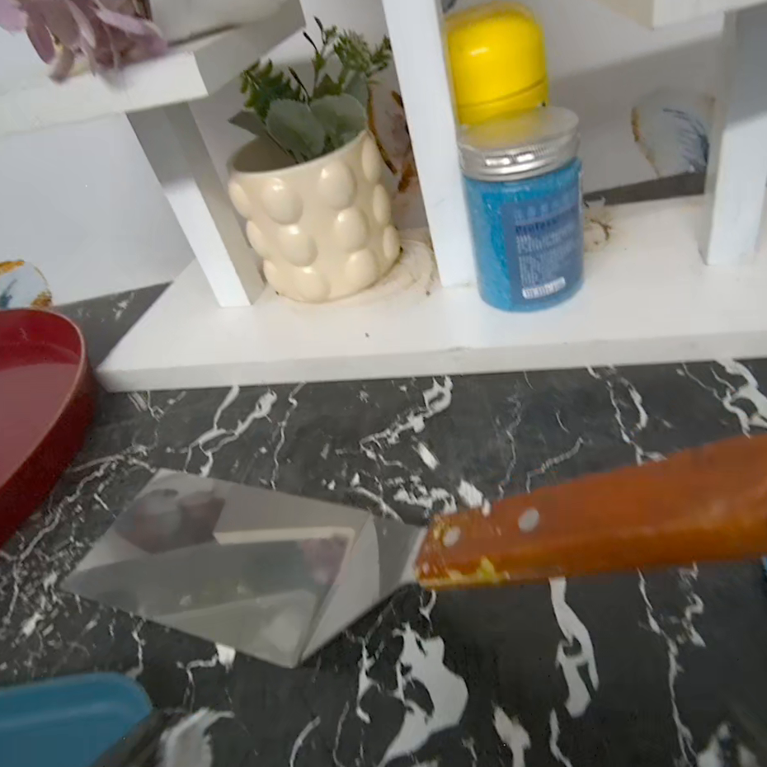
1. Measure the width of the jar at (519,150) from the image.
2.3 in
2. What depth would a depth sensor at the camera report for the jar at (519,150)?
10.4 in
